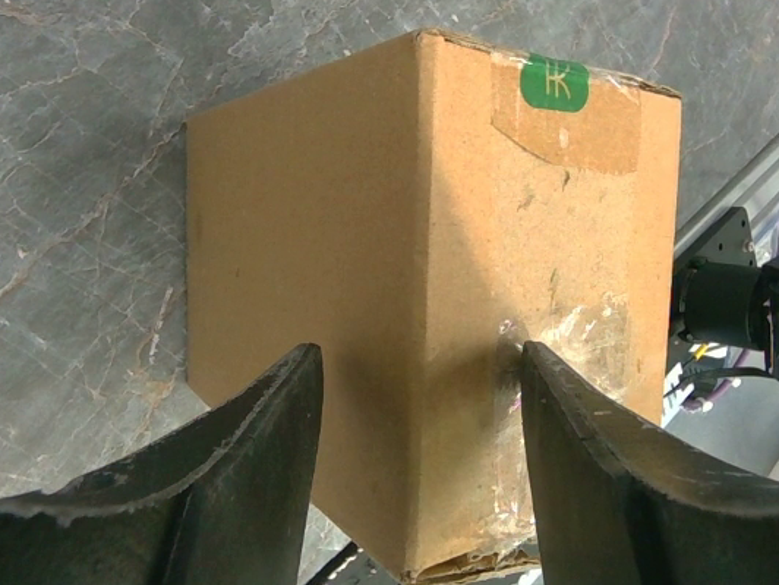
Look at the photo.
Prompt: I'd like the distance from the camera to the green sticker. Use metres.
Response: Around 0.145 m.

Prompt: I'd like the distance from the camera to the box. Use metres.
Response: Around 0.129 m.

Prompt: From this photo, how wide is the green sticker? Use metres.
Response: Around 0.012 m.

